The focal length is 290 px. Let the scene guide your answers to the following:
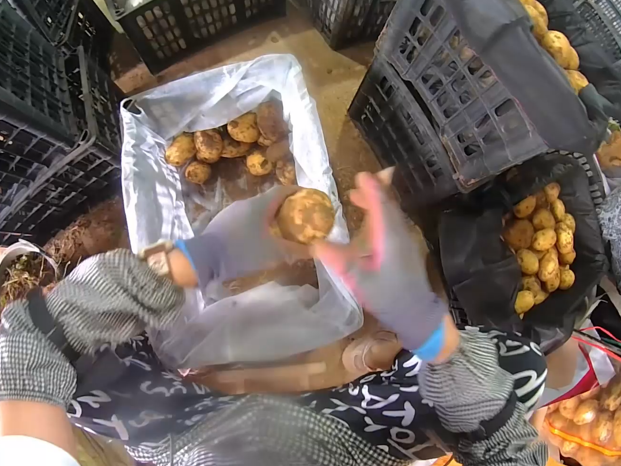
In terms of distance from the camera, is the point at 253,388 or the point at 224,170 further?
the point at 224,170

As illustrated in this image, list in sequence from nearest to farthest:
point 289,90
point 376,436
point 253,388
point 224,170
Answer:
point 376,436 → point 289,90 → point 253,388 → point 224,170

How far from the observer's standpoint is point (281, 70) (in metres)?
0.474

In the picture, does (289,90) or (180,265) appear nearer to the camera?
(180,265)

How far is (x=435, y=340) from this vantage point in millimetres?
241

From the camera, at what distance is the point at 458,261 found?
0.542 metres

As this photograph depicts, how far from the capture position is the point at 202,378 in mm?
685

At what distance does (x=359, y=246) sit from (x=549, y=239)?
2.144 ft

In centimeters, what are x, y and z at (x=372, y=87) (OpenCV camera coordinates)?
(15.5, -34.9, 63.2)

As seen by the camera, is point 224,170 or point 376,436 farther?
point 224,170

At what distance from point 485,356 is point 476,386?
3.5cm

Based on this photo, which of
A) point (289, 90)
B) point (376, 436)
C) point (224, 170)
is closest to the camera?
point (376, 436)

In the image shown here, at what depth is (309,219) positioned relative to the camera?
309mm

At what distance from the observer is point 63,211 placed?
2.001ft

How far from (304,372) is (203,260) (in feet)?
1.691

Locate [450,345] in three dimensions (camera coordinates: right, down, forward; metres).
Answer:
(0.137, 0.103, 0.241)

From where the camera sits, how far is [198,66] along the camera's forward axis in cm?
80.5

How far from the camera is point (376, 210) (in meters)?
0.276

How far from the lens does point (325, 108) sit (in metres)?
0.822

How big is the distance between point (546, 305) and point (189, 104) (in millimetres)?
1268

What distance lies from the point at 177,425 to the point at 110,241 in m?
0.612

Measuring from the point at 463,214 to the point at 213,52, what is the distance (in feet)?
2.899

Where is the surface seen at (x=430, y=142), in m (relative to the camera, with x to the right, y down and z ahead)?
(0.241, -0.183, 0.533)
